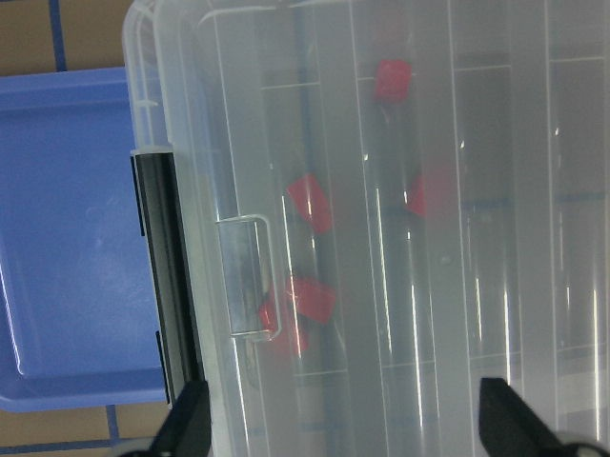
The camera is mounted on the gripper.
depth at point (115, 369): 468 millimeters.
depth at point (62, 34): 417 millimeters.
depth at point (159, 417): 477 millimeters.
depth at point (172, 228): 219 millimeters.
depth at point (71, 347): 463 millimeters.
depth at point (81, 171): 436 millimeters.
